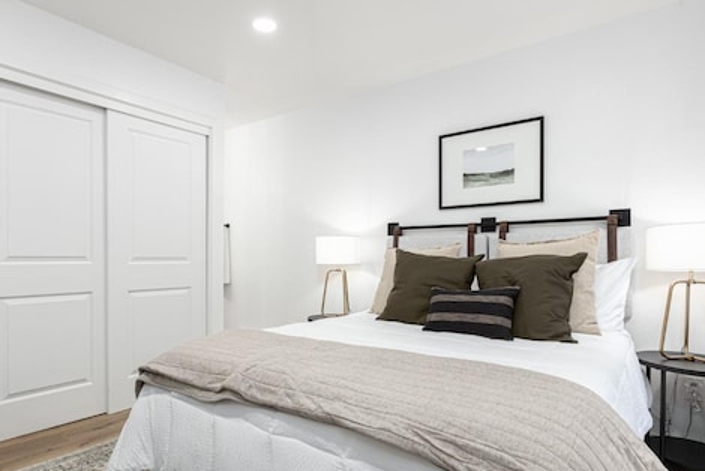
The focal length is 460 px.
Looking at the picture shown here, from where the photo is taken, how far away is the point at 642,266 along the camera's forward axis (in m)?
2.64

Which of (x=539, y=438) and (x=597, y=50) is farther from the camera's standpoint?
(x=597, y=50)

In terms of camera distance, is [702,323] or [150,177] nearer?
[702,323]

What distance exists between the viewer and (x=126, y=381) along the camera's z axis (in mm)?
2948

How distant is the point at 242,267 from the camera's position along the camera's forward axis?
4.61 meters

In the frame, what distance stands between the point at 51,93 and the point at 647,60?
11.1 ft

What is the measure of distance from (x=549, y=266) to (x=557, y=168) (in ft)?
2.97

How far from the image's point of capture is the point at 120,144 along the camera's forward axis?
9.68 feet

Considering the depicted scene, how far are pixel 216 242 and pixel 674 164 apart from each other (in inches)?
116

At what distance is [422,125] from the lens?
11.6 feet

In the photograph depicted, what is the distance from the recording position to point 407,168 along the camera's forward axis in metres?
3.58

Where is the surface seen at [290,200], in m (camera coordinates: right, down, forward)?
(-0.59, -0.32, 4.27)

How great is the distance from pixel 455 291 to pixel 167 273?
6.63 ft

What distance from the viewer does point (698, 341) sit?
246 cm

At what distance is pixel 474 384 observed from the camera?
129cm

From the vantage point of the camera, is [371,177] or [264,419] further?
[371,177]

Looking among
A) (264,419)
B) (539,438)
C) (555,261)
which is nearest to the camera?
(539,438)

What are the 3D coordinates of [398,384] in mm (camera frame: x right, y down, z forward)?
(128, 428, 1300)

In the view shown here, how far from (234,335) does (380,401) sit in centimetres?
93

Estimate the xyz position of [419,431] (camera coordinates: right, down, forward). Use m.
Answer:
(0.16, 0.47, 1.07)

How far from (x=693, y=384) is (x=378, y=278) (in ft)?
6.62

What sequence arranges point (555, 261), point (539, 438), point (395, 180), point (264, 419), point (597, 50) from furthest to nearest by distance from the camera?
point (395, 180)
point (597, 50)
point (555, 261)
point (264, 419)
point (539, 438)

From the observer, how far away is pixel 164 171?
10.5 ft
